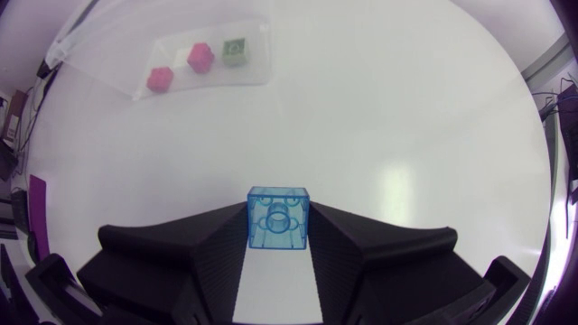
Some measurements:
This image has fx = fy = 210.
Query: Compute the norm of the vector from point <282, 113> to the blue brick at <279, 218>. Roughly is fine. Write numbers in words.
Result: One hundred sixty-one millimetres
